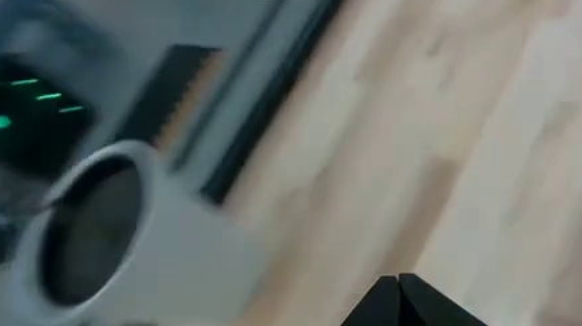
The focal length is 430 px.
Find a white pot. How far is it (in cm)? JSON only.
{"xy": [182, 281], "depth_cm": 30.9}
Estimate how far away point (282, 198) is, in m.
0.415
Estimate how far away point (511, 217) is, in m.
0.311
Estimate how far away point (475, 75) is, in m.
0.370
